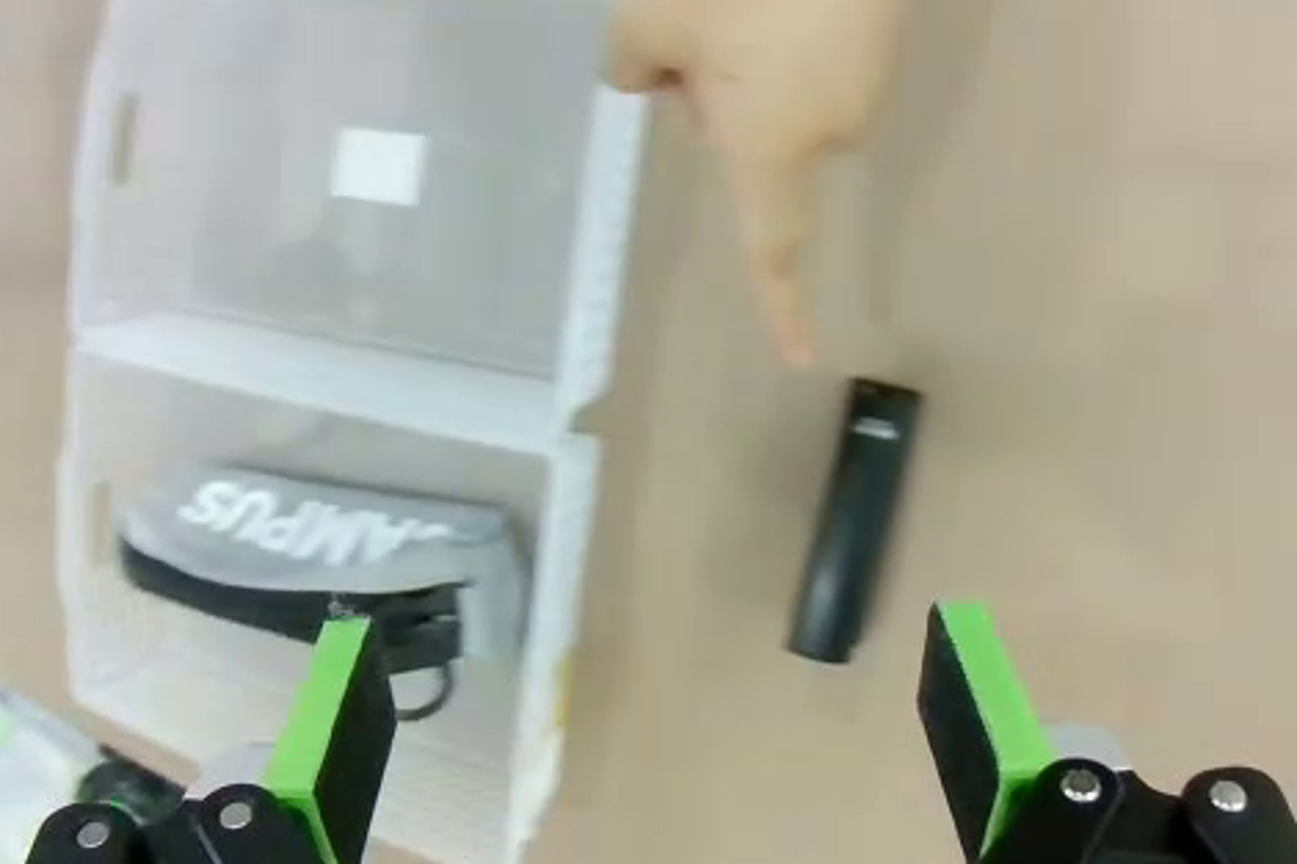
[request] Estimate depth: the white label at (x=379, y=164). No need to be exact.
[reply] 0.49 meters
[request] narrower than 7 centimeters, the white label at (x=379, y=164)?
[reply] yep
